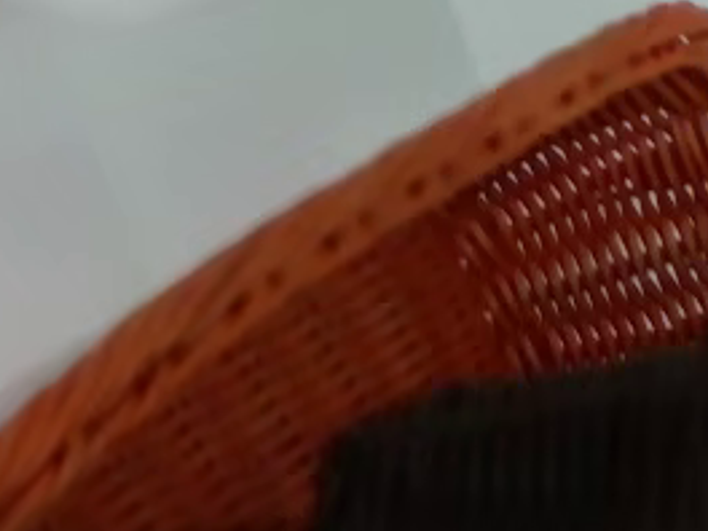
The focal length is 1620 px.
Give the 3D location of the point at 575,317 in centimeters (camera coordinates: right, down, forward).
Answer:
(5.9, 1.4, 42.8)

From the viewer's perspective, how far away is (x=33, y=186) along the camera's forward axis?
1.167 ft

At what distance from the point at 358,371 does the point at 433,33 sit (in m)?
0.104

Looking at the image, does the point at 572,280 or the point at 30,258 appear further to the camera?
the point at 572,280

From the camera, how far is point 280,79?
1.338ft

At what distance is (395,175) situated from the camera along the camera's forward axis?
0.310 metres

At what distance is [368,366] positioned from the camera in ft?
1.327

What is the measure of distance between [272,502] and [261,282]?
0.357 feet

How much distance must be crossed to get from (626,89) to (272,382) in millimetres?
108

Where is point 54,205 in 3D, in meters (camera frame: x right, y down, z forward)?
(-0.065, -0.013, 0.359)

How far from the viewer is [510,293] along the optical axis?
1.403 ft

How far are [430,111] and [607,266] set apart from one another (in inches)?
2.63

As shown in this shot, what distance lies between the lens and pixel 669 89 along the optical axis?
382 mm

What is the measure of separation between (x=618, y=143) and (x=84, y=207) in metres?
0.133

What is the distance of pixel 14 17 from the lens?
355 millimetres

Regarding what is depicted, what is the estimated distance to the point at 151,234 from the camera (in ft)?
1.235

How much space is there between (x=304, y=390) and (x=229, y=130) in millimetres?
65

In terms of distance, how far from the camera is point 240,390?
377 millimetres

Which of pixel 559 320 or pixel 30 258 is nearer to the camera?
pixel 30 258

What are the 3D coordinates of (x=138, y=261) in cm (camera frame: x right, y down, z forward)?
(-4.9, -0.1, 37.4)
